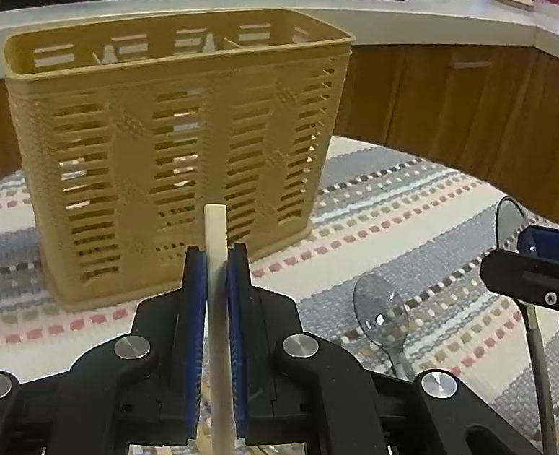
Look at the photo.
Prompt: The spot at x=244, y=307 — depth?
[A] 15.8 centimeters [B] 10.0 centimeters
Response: [B]

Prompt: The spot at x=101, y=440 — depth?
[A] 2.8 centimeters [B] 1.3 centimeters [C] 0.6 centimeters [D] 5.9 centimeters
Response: [D]

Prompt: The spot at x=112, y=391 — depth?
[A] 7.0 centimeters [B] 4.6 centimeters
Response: [A]

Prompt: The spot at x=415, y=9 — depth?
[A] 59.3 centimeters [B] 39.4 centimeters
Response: [A]

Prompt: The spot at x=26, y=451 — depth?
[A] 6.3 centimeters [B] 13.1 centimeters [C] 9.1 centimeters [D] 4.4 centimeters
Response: [A]

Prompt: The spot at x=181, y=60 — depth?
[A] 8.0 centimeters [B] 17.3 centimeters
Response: [B]

